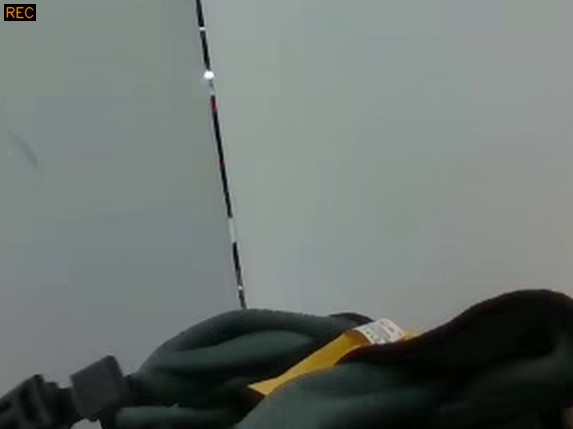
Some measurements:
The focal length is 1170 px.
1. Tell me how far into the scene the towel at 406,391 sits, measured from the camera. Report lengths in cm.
It's roughly 52.5 cm from the lens.
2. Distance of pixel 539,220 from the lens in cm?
69.2 cm from the camera.
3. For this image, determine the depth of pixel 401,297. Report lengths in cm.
Around 81.0 cm.
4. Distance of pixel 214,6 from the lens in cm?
Roughly 99.4 cm from the viewpoint.
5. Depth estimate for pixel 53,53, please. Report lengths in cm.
Around 95.3 cm.
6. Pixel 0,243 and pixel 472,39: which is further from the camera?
Pixel 0,243, by depth.
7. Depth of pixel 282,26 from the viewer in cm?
I'd estimate 90.7 cm.
